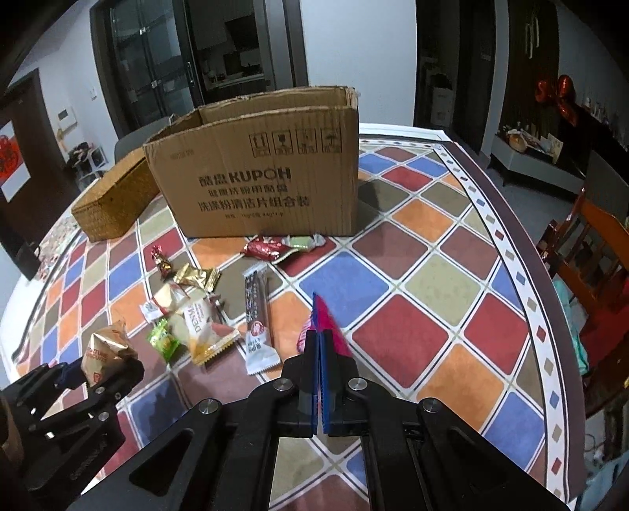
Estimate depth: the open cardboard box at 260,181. Approximately 8.7 inches.
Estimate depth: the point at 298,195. Approximately 9.2 inches.
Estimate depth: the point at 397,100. Approximately 41.1 inches.
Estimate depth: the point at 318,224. Approximately 10.3 inches.
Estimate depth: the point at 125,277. Approximately 10.7 inches.
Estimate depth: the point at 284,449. Approximately 5.6 inches.
